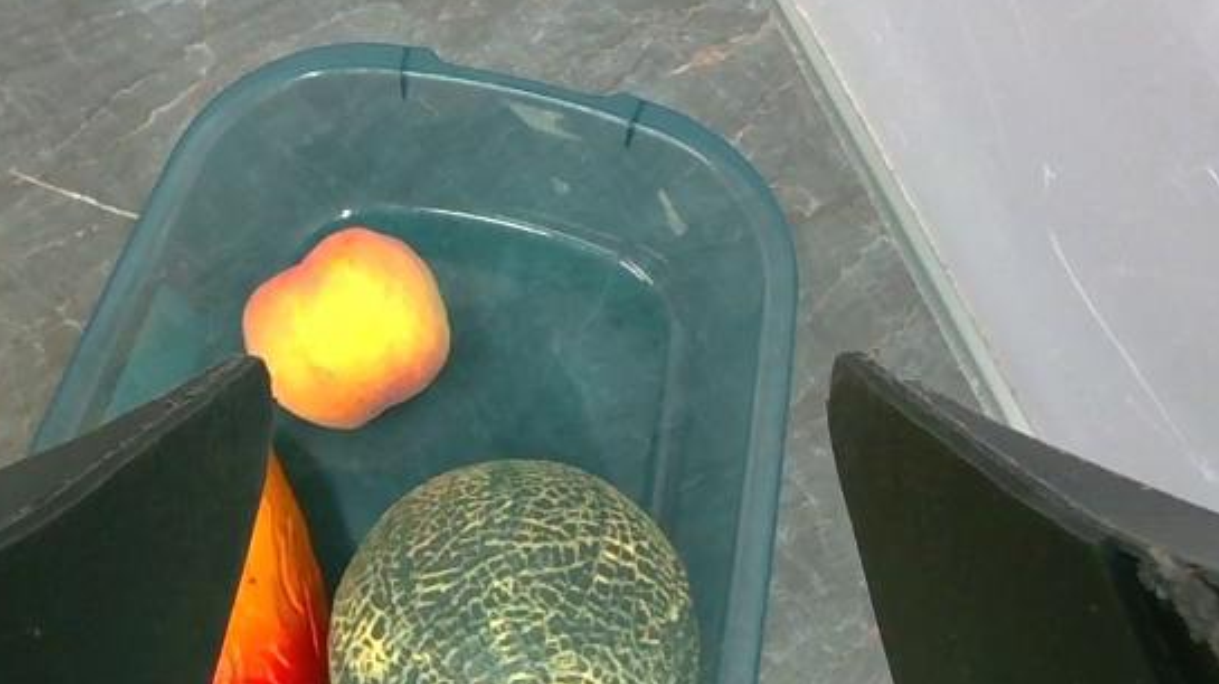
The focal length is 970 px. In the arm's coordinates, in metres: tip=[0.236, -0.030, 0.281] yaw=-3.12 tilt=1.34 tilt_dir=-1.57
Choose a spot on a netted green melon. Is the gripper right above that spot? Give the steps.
Netted green melon: pixel (513, 651)
Where the gripper would land: (519, 546)
Error right in the picture ≈ -0.001 m
Error up in the picture ≈ -0.030 m
Picture right, in the arm's axes = (cos(yaw), sin(yaw)) = (cos(-3.12), sin(-3.12)) = (-1.000, -0.022)
Picture up, in the arm's axes = (-sin(yaw), cos(yaw)) = (0.022, -1.000)
Move = error right × picture right + error up × picture up = -0.001 × (-1.000, -0.022) + (-0.030) × (0.022, -1.000) = (0.000, 0.030) m
New position = tip + move = (0.236, -0.030) + (0.000, 0.030) = (0.236, 0.000) m
Distance to move = √(0.000² + 0.030²) = 0.030 m
Lined up (within 0.02 m)? 0.030 ≥ 0.02, so no
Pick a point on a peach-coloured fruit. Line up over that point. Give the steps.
Peach-coloured fruit: pixel (343, 320)
Where the gripper would land: (519, 546)
Error right in the picture ≈ -0.065 m
Error up in the picture ≈ 0.090 m
Picture right, in the arm's axes = (cos(yaw), sin(yaw)) = (cos(-3.12), sin(-3.12)) = (-1.000, -0.022)
Picture up, in the arm's axes = (-sin(yaw), cos(yaw)) = (0.022, -1.000)
Move = error right × picture right + error up × picture up = -0.065 × (-1.000, -0.022) + 0.090 × (0.022, -1.000) = (0.067, -0.089) m
New position = tip + move = (0.236, -0.030) + (0.067, -0.089) = (0.303, -0.119) m
Distance to move = √(0.067² + (-0.089)²) = 0.111 m
Lined up before moving (within 0.02 m)? 0.111 ≥ 0.02, so no
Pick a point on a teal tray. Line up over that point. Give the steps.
Teal tray: pixel (587, 215)
Where the gripper would land: (519, 546)
Error right in the picture ≈ 0.033 m
Error up in the picture ≈ 0.169 m
Picture right, in the arm's axes = (cos(yaw), sin(yaw)) = (cos(-3.12), sin(-3.12)) = (-1.000, -0.022)
Picture up, in the arm's axes = (-sin(yaw), cos(yaw)) = (0.022, -1.000)
Move = error right × picture right + error up × picture up = 0.033 × (-1.000, -0.022) + 0.169 × (0.022, -1.000) = (-0.029, -0.170) m
New position = tip + move = (0.236, -0.030) + (-0.029, -0.170) = (0.207, -0.200) m
Distance to move = √((-0.029)² + (-0.170)²) = 0.172 m
Lined up before moving (within 0.02 m)? 0.172 ≥ 0.02, so no
